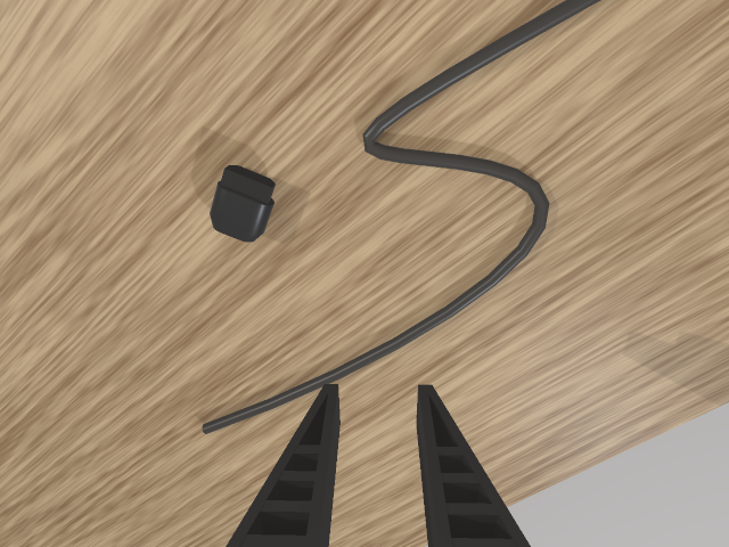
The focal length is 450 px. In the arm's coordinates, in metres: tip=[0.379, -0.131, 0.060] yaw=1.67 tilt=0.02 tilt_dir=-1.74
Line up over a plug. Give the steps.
Plug: at (242, 203)
Where the gripper would land: (381, 240)
Gap right in the image ≈ -0.066 m
Gap up in the image ≈ 0.026 m
Image right, in the arm's axes = (cos(yaw), sin(yaw)) = (cos(1.67), sin(1.67)) = (-0.099, 0.995)
Image up, in the arm's axes = (-sin(yaw), cos(yaw)) = (-0.995, -0.099)
Move = gap right * image right + gap up * image up = -0.066 * (-0.099, 0.995) + 0.026 * (-0.995, -0.099) = (-0.019, -0.068) m
Target = tip + move = (0.379, -0.131) + (-0.019, -0.068) = (0.360, -0.199) m
Distance to move = sqrt((-0.019)^2 + (-0.068)^2) = 0.071 m
Lined up before the move (within 0.02 m)? 0.071 >= 0.02, so no
